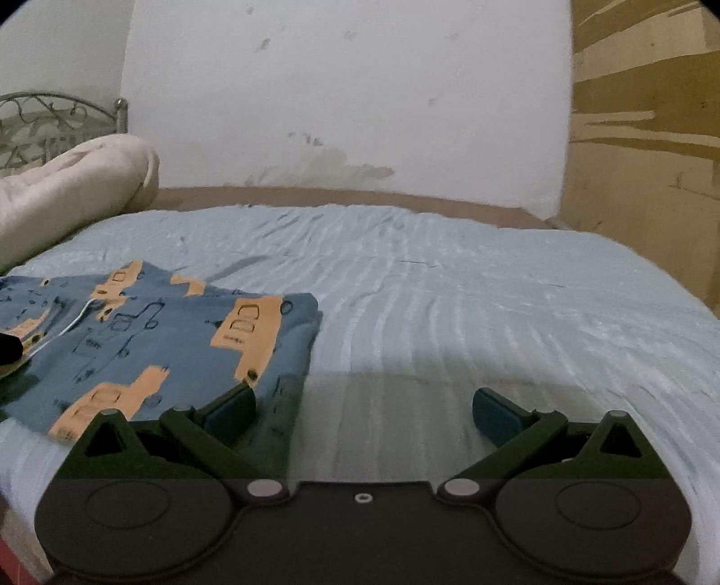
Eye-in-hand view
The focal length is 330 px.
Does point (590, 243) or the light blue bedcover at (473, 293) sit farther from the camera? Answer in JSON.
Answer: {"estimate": "point (590, 243)"}
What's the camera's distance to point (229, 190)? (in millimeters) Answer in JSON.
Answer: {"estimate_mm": 1311}
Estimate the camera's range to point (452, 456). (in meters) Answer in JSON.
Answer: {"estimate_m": 0.131}
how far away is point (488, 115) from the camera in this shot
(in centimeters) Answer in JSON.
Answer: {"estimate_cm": 117.0}
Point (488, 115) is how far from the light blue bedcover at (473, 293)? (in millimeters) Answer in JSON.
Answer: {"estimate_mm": 1233}
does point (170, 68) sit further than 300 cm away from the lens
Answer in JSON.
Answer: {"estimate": false}
